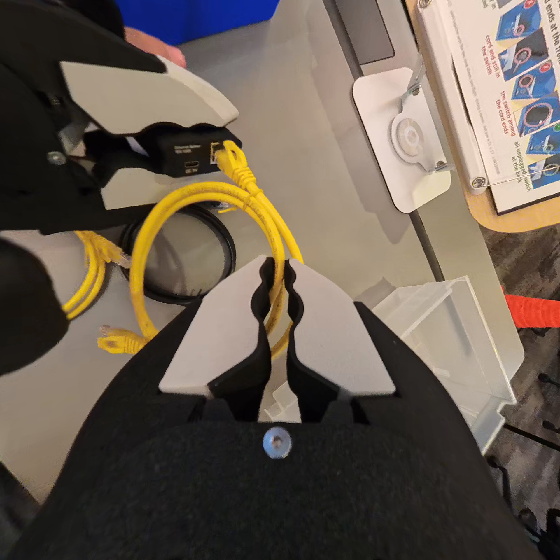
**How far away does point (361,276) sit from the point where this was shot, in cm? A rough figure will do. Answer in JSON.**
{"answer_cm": 36}

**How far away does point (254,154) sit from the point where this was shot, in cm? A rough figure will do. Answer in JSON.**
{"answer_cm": 30}

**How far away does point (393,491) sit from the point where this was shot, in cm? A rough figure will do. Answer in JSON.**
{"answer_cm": 4}

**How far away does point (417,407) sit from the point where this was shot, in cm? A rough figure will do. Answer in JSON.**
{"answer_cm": 6}

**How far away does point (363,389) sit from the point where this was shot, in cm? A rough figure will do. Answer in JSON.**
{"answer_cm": 6}

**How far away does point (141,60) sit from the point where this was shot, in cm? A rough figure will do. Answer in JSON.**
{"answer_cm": 10}

